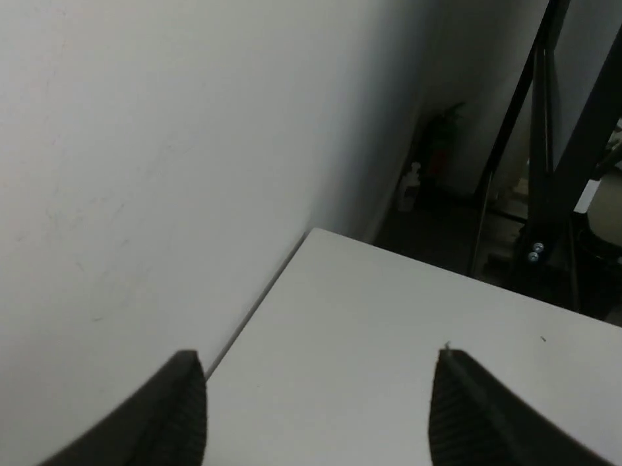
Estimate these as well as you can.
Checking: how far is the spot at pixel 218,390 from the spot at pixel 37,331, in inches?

12.5 inches

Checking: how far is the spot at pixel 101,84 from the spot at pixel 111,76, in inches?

0.3 inches

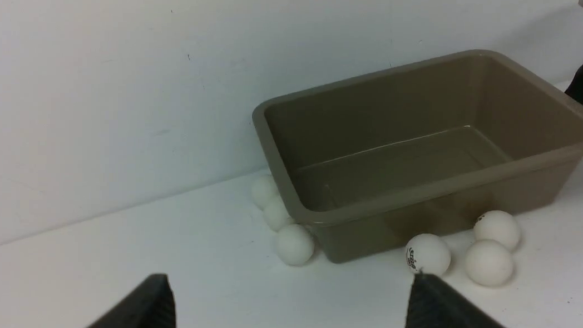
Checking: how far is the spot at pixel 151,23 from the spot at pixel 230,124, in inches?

6.0 inches

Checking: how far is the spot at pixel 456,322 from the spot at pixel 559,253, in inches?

19.0 inches

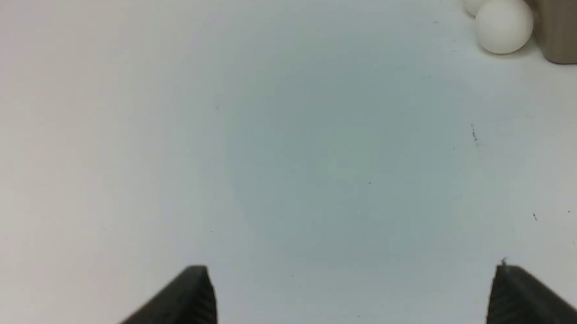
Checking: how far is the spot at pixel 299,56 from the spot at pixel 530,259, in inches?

9.4 inches

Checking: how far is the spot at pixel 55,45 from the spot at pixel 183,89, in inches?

5.4 inches

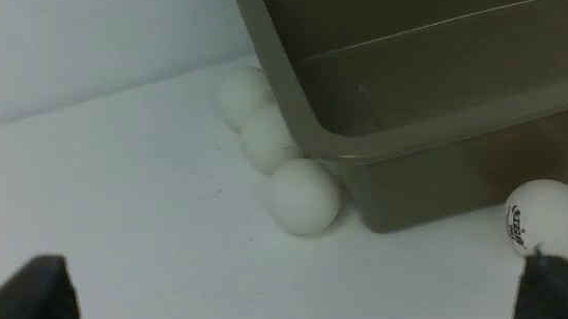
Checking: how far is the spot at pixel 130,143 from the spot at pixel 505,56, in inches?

10.1 inches

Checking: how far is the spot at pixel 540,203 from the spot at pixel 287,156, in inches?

5.9 inches

